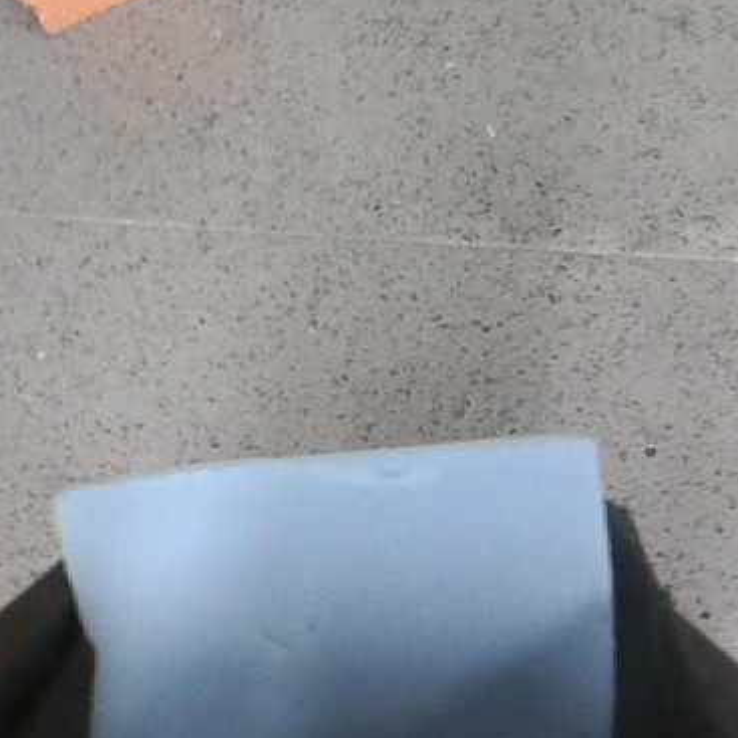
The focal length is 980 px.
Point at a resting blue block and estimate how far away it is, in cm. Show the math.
Position in the image: (356, 648)
Endpoints: (92, 721), (612, 686)
Size in the image = sqrt((612 - 92)**2 + (721 - 686)**2) = 521 px
True size ~ 5.3 cm
Distance from the camera = focal length * true size / size in the image = 980 * 5.3 / 521 = 10.0 cm
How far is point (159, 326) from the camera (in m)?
0.34
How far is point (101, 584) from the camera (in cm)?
10.2
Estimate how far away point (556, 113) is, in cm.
32.6
